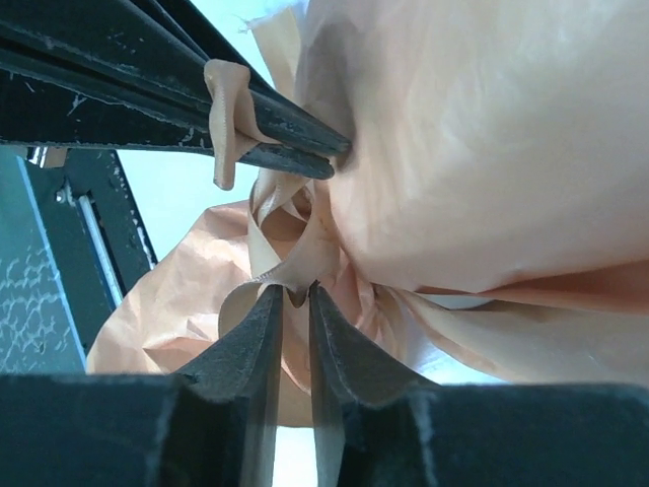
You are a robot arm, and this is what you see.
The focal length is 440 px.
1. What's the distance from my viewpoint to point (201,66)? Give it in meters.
about 0.094 meters
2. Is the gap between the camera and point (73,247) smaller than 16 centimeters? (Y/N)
N
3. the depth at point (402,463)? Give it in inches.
about 1.5 inches
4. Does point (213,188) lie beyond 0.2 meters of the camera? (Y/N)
Y
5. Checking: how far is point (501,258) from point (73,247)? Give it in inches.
about 14.3 inches
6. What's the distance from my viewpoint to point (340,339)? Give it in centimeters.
about 9.7 centimeters
